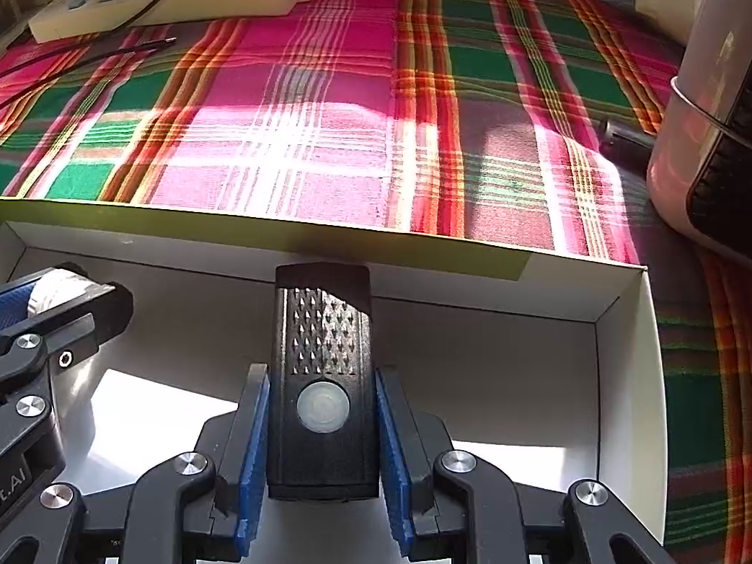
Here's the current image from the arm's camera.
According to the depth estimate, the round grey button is 0.10 m from the camera.
